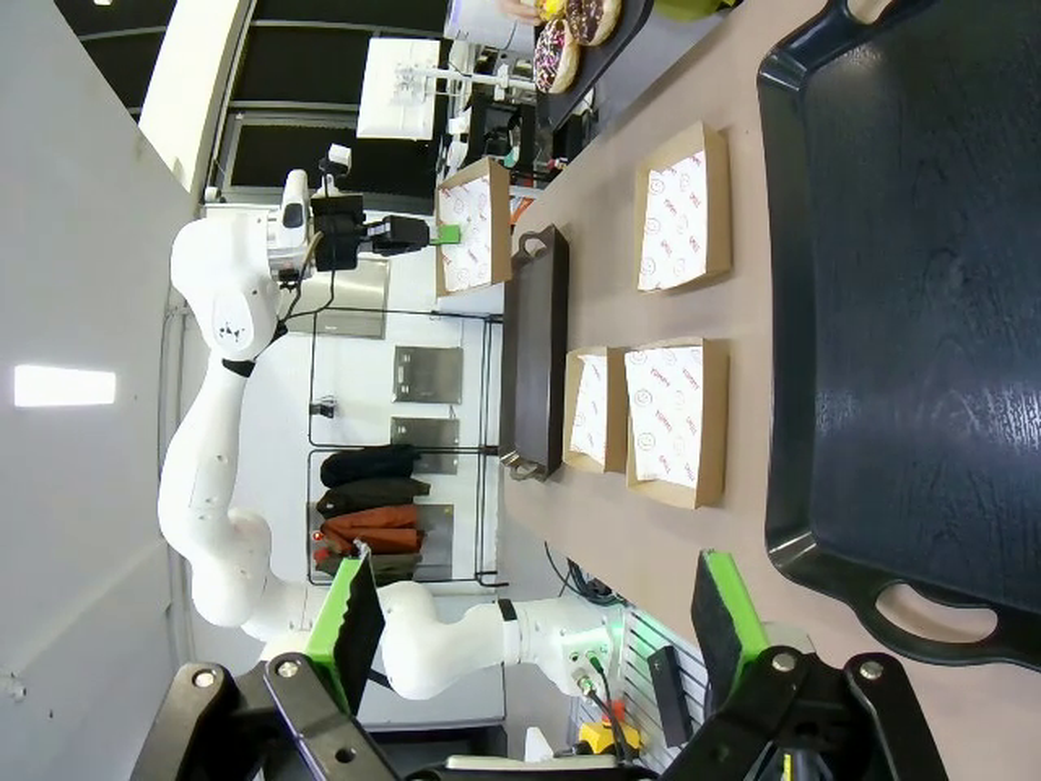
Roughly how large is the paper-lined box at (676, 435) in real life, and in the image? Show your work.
Physical span ≈ 15.3 cm
Edge pixels: (676, 339), (676, 505)
Apparent span = 505 − 339 = 166 px
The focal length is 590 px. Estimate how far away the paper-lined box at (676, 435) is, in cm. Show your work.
Distance from the camera = focal length × physical span ÷ apparent span = 590 × 15.3 ÷ 166 = 54.4 cm
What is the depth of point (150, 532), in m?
3.143
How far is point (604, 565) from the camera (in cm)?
70.8
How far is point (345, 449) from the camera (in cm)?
402.7
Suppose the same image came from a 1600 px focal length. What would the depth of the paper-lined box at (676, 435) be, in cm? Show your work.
Distance from the camera = focal length × physical span ÷ apparent span = 1600 × 15.3 ÷ 166 = 147.5 cm
